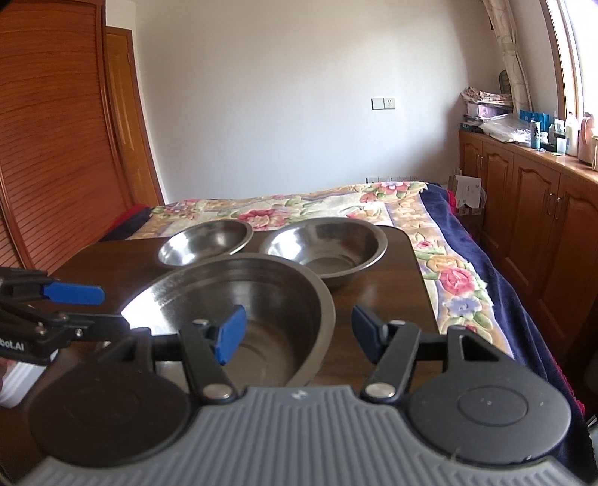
How much distance separates the camera from the large steel bowl at (262, 295)? about 8.2 inches
How much distance separates the camera from pixel (319, 56)? about 64.2 inches
How much distance separates the camera from pixel (269, 225)? about 44.6 inches
How much distance separates the camera from pixel (512, 292)? about 22.6 inches
